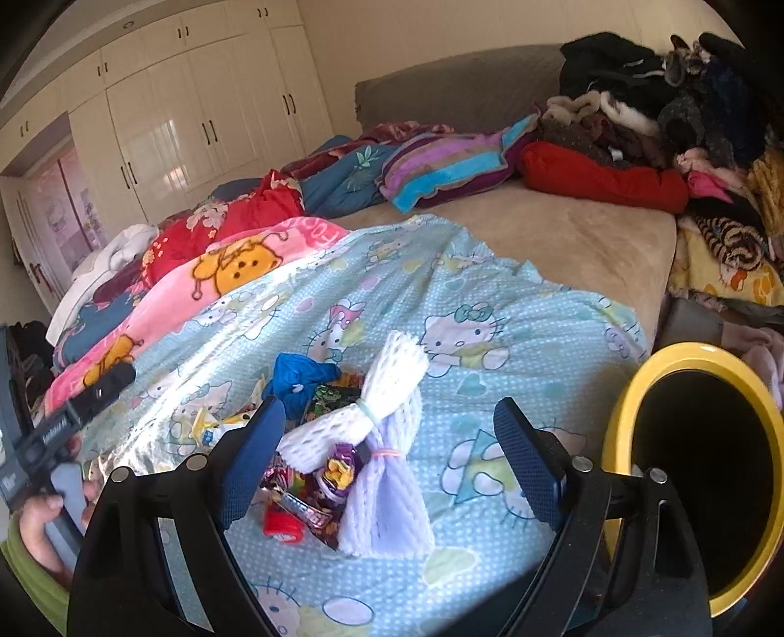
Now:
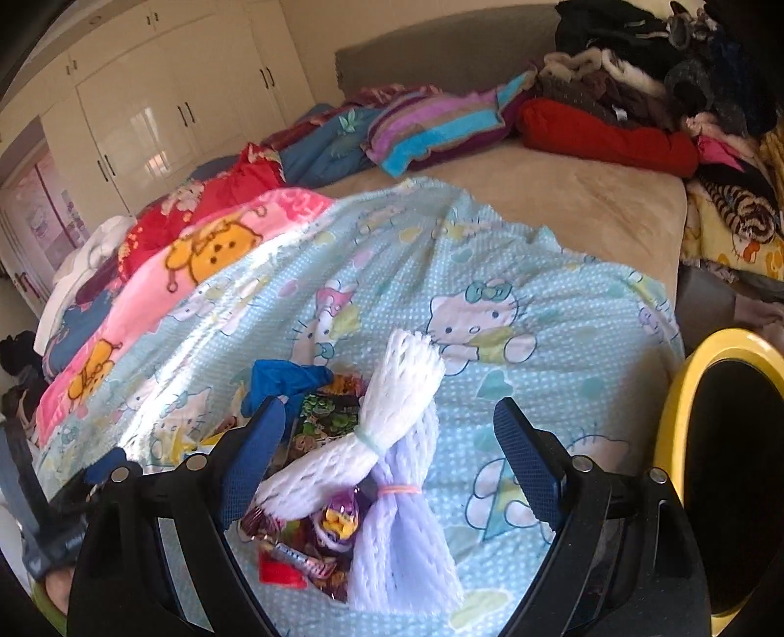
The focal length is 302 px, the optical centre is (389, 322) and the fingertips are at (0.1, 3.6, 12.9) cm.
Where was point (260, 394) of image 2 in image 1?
[281, 380]
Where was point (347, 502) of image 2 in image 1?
[347, 452]
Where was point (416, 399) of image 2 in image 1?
[405, 382]
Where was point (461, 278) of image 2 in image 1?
[452, 302]
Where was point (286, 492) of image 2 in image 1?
[300, 442]
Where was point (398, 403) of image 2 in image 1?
[391, 384]
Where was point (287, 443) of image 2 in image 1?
[300, 418]
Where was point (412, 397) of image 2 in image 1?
[401, 380]
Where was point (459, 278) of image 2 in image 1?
[450, 302]
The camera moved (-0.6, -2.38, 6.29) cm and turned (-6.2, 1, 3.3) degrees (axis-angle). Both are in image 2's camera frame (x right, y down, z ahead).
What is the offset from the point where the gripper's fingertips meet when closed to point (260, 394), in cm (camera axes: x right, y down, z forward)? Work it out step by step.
Match in image 1: (281, 380)
Lens distortion: small
With the camera's turn undone = (281, 380) rotated by (6.2, -1, -3.3) degrees = (279, 353)
Shift in y = 353 - 394 = -41 px
Pixels from centre = 353 - 322 = 31 px
Depth = (focal length * move down - pixels from centre * move ahead) / shift = (302 * (-2.38) - 31 * 6.29) / (-41) = (-718.76 - 194.99) / (-41) = -913.75 / (-41) = 22.3 cm
Right of the camera: about -10.4 cm
Down from the camera: about 5.9 cm
From the fingertips = (right, down, depth) - fingertips = (-10.4, 5.9, 22.3) - (0.1, 3.6, 12.9) = (-10.5, 2.3, 9.4) cm
Between the fingers? no
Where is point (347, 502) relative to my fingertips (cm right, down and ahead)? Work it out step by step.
Match in image 1: (347, 452)
Lens distortion: too large to triangulate
Depth by eye: about 13.8 cm
Right of the camera: about -2.2 cm
Down from the camera: about 9.5 cm
From the fingertips = (right, down, depth) - fingertips = (-2.2, 9.5, 13.8) - (0.1, 3.6, 12.9) = (-2.3, 5.9, 0.9) cm
Between the fingers? no
